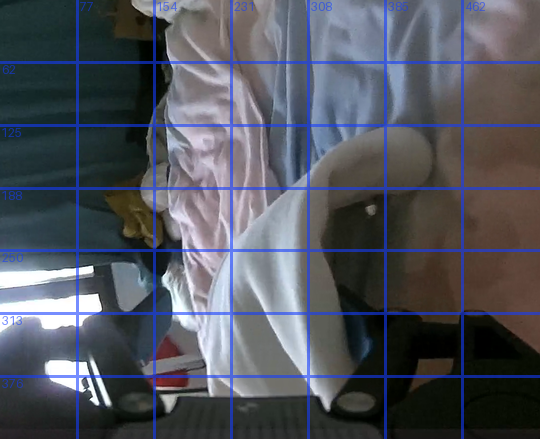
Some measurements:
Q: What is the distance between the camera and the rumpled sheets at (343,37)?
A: Approx. 8.7 in
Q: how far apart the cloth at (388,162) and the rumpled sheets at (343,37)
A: Approx. 4.7 in
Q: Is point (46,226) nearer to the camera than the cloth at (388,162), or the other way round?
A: The cloth at (388,162)
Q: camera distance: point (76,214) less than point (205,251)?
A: Nope
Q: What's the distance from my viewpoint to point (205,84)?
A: Approx. 17.0 in
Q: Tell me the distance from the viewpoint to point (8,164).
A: Approx. 52.9 in
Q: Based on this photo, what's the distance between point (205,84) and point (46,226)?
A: Approx. 51.4 in
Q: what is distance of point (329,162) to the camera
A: Approx. 5.3 in
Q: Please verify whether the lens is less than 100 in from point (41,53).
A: Yep
